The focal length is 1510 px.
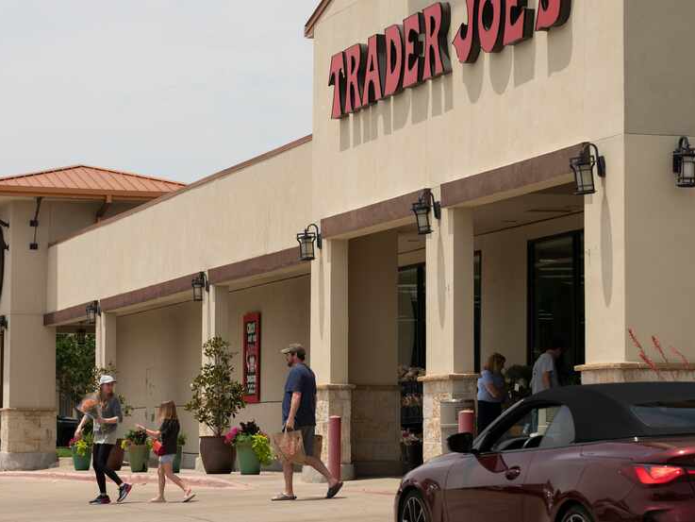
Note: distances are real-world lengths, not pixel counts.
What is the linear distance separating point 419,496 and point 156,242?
20.6 m

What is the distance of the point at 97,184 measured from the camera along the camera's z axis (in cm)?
3801

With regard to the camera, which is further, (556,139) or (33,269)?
(33,269)

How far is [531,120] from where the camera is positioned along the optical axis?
57.9ft

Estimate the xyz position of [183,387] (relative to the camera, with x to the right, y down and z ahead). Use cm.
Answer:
(-372, 287, 3433)

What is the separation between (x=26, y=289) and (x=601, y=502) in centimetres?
3061

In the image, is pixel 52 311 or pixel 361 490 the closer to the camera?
pixel 361 490

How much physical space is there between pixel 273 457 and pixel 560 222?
696 centimetres

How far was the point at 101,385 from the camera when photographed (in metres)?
19.7

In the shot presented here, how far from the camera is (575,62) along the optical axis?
54.8 feet

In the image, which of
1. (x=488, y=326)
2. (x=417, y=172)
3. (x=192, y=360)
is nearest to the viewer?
(x=417, y=172)

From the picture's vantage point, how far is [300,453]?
1753 centimetres

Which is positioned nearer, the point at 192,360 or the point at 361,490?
the point at 361,490

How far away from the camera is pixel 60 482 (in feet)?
93.9

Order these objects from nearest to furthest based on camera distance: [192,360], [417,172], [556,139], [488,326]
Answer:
[556,139] < [417,172] < [488,326] < [192,360]

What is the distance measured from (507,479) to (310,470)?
12334mm

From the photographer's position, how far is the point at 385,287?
23612 mm

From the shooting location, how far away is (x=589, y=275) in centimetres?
1629

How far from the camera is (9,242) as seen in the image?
37.9 metres

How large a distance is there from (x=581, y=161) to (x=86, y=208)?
80.0ft

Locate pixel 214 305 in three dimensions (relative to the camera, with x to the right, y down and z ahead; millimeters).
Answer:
(-2488, 829, 28303)

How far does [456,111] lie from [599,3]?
3.35 metres

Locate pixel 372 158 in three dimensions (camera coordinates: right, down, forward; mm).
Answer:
(362, -1461, 21502)
